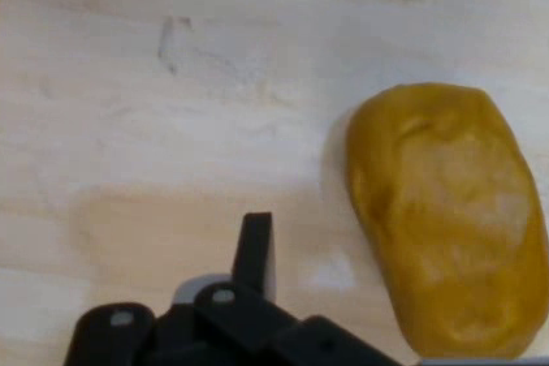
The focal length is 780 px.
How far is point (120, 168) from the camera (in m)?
0.293
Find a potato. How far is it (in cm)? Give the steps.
Pixel: (450, 209)
Edge pixels: (374, 254), (536, 190)
Apparent size = √((536 - 374)² + (254 - 190)²) = 174 px
Physical size ≈ 5.4 cm
Distance = focal length × physical size / apparent size = 780 × 5.4 / 174 = 24.2 cm
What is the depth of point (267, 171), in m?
0.292
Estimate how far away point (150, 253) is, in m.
0.288
